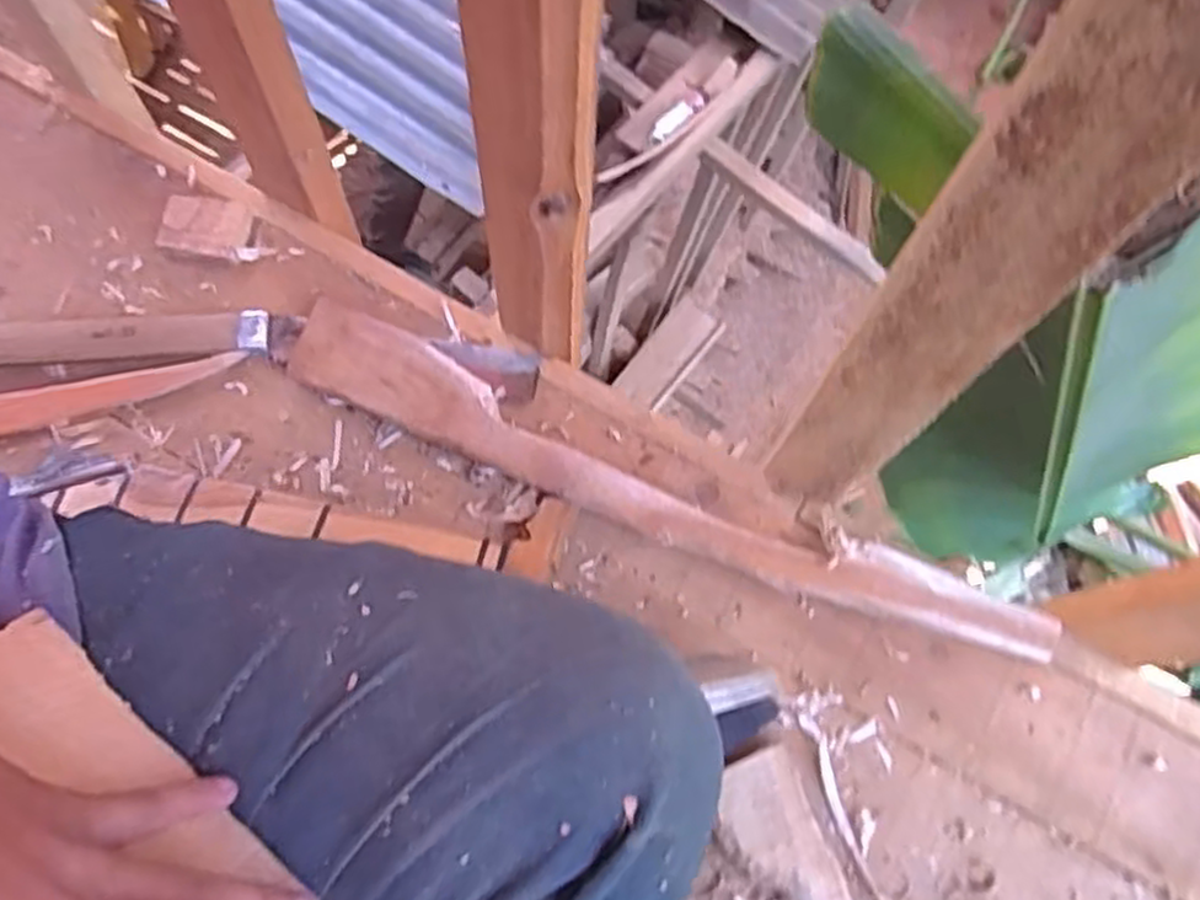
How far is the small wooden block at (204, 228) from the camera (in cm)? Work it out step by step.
Edge pixels: (160, 219), (250, 236)
True span ≈ 6.4 cm
Span in the image = √((250 - 160)² + (236 - 219)²) = 92 px
Focal length ≈ 880 px
Distance from the camera = focal length × true span / span in the image = 880 × 6.4 / 92 = 61.2 cm
